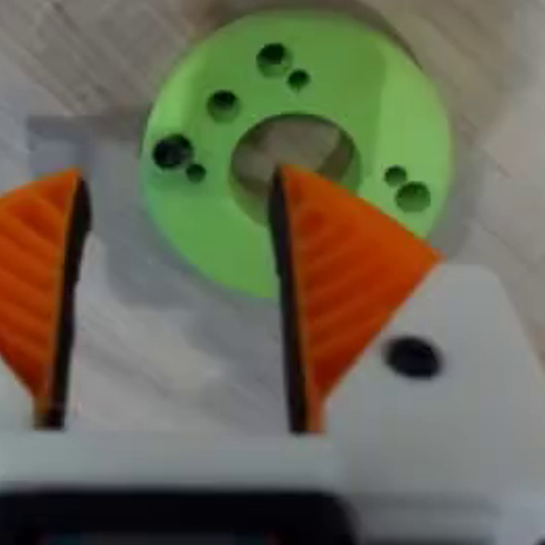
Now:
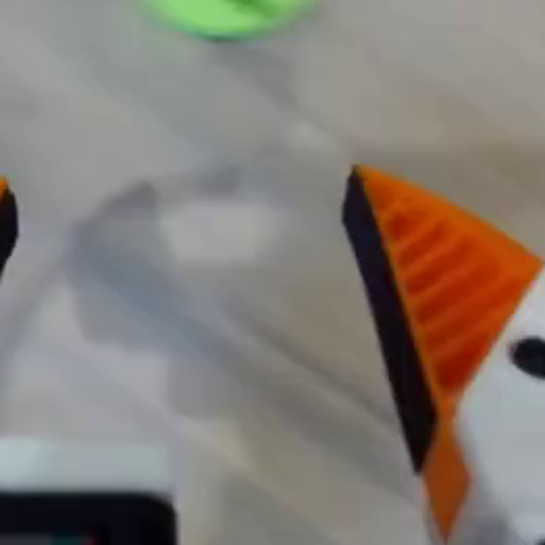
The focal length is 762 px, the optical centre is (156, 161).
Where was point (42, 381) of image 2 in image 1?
out of view
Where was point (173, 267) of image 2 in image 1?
hidden
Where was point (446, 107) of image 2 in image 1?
out of view
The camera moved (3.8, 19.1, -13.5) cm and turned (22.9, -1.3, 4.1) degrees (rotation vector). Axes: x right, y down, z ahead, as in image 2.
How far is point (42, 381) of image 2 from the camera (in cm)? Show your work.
Match in image 1: out of view, so can't triangulate
Estimated depth ≈ 36.4 cm
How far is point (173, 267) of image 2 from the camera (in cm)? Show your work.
Match in image 1: hidden, so can't triangulate
Estimated depth ≈ 35.8 cm
